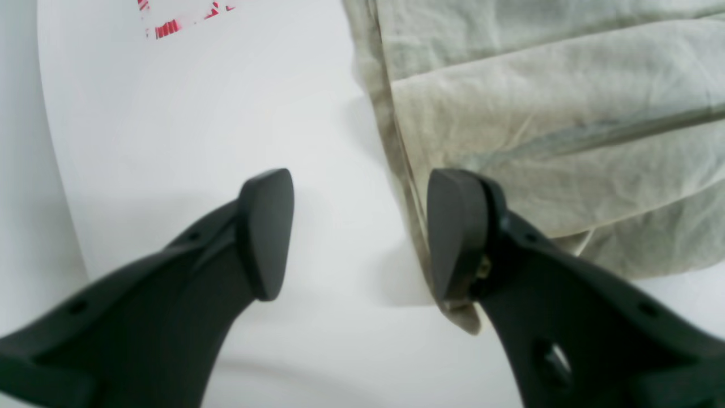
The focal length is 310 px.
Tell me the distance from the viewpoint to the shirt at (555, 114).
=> 15.4 centimeters.
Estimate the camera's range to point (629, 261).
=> 15.4 centimeters or so.
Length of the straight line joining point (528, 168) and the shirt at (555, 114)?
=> roughly 2.9 centimeters
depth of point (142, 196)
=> Close to 26.8 centimeters.
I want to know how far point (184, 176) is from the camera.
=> Roughly 24.8 centimeters.
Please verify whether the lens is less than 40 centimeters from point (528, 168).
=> Yes.
